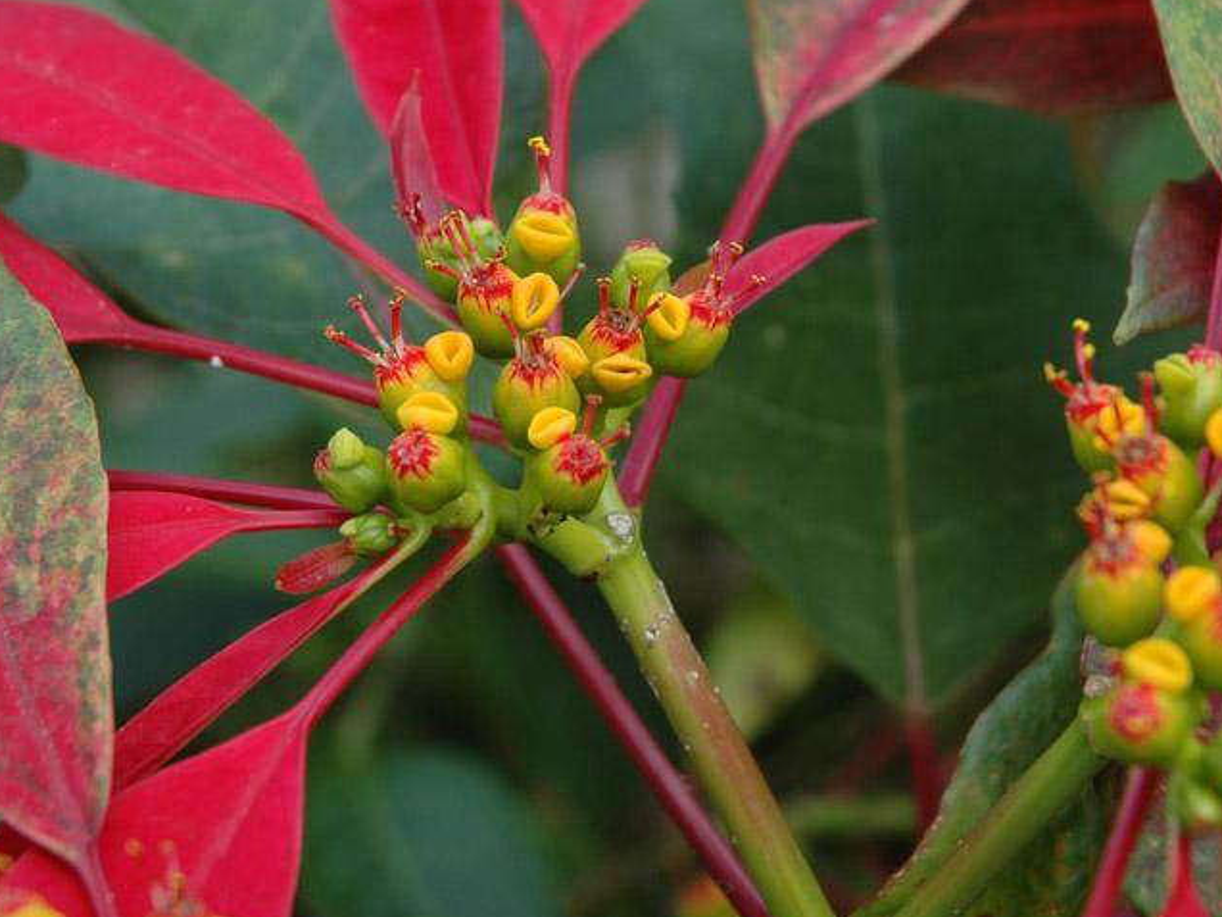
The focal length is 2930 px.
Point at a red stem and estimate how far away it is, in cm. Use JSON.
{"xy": [264, 366], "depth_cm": 26.8}
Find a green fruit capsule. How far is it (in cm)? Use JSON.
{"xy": [1123, 581], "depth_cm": 22.8}
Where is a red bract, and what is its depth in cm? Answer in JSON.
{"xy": [70, 93], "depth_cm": 27.9}
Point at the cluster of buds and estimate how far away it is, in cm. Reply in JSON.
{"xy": [1173, 562], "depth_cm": 24.1}
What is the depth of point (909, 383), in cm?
34.7
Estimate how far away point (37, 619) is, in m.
0.236
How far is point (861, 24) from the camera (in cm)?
30.4
